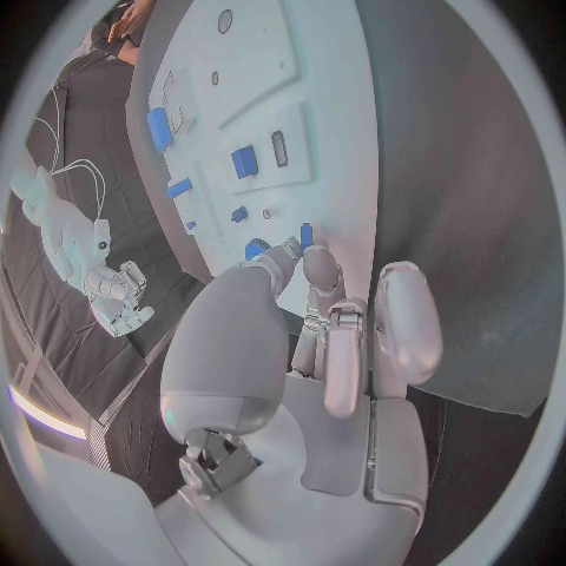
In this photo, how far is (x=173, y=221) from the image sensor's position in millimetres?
409

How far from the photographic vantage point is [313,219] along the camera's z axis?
5.72 inches

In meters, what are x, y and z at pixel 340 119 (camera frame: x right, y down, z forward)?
(0.038, -0.091, 0.084)

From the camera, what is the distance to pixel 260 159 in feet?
0.431

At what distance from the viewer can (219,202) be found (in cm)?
21.3

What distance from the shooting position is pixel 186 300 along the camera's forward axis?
1.300 metres

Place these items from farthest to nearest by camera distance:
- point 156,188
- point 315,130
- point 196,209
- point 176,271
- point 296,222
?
point 176,271, point 156,188, point 196,209, point 296,222, point 315,130

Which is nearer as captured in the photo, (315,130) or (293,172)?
(315,130)

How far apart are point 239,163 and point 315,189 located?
70 mm

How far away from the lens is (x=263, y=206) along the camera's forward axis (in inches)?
6.83

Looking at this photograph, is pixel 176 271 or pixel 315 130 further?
pixel 176 271

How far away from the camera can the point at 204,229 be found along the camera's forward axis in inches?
10.52

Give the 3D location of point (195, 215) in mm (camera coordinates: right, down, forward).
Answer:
(-166, -104, 259)

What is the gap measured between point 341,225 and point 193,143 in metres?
0.222

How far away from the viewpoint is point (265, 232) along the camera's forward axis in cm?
19.7

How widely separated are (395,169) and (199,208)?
0.890 ft

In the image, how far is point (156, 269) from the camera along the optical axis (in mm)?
943

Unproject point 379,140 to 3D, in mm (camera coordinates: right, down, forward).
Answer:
(64, -79, 81)

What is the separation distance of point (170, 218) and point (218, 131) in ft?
1.338

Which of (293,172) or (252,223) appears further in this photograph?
(252,223)

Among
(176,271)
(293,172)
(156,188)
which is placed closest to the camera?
(293,172)

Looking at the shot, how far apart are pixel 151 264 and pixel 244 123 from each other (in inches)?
46.95

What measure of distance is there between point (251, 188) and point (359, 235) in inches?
4.56
